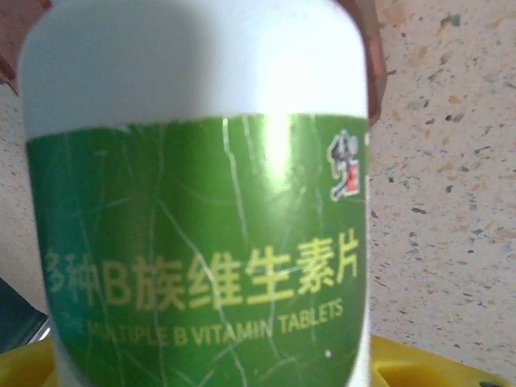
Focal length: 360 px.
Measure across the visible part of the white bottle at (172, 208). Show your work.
True size ≈ 5.0 cm
Edge pixels: (34, 209), (365, 208)
Size in the image = √((365 - 34)² + (209 - 208)²) = 331 px
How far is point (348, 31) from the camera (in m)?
0.052
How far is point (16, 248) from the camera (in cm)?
38.6
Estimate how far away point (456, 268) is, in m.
0.127
